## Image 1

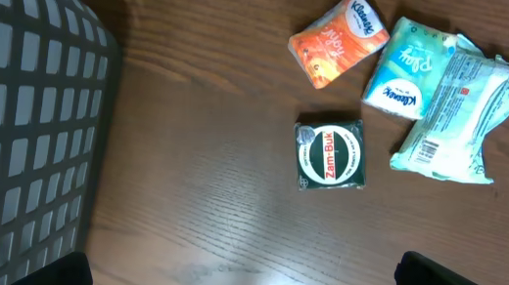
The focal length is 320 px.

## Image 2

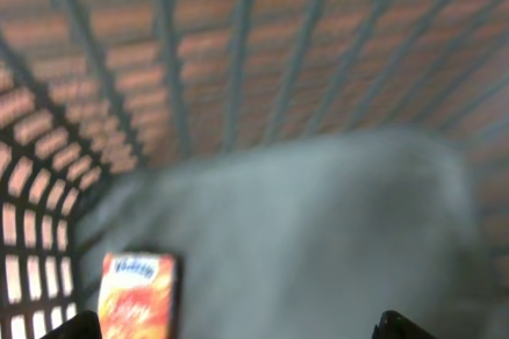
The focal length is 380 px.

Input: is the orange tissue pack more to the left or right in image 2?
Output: left
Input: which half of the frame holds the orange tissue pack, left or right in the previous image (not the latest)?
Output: right
